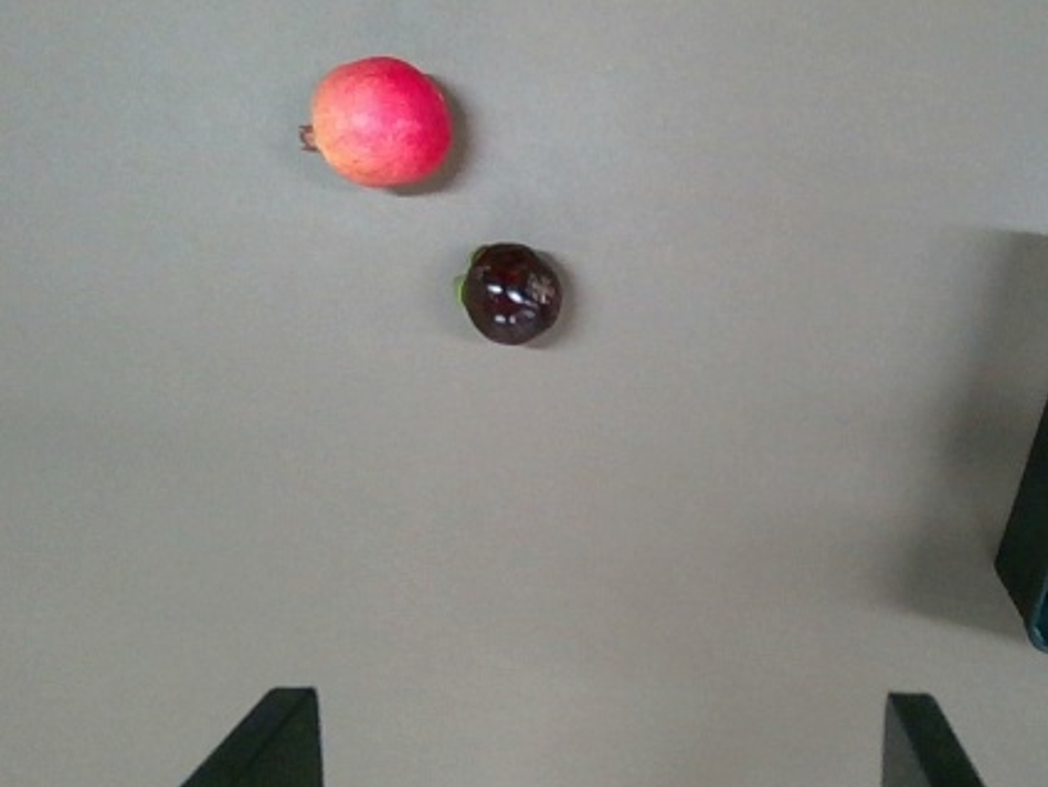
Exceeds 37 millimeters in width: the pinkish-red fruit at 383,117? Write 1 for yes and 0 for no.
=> 1
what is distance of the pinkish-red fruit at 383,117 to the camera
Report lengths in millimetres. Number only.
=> 539
